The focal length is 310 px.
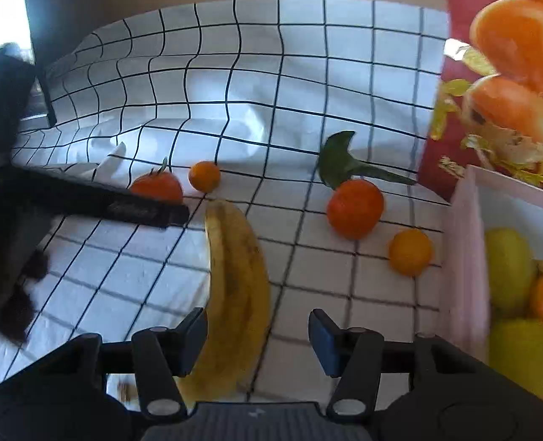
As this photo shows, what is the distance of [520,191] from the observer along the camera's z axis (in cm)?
18.8

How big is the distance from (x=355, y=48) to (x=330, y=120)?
0.086m

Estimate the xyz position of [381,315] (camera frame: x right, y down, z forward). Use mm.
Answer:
(74, 62, 195)

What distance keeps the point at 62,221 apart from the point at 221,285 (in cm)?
22.0

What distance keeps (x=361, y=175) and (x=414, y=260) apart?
0.093 metres

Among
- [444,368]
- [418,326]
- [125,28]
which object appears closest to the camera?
[444,368]

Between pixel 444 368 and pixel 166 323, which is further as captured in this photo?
pixel 166 323

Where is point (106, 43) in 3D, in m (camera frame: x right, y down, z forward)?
(-0.207, -0.233, 0.319)

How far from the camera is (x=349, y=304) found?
203 mm

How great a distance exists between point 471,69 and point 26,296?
0.421 meters

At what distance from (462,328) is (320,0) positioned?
29.9 cm

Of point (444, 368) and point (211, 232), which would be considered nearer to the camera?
point (444, 368)

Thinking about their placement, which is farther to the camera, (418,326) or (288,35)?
(288,35)

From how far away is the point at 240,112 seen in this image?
11.29 inches

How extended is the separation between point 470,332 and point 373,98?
247 millimetres

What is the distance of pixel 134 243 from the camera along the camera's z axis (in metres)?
0.255

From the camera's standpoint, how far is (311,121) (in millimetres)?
286

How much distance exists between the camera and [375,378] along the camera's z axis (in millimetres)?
64

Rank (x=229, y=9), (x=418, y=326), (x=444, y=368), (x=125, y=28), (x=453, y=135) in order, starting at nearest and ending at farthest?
(x=444, y=368) → (x=418, y=326) → (x=453, y=135) → (x=229, y=9) → (x=125, y=28)

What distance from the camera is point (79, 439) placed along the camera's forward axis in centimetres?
3.8

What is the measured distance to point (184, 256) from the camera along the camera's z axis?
0.792 feet

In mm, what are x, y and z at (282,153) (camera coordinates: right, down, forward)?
(10, -62, 287)

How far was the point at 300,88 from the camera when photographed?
286 mm
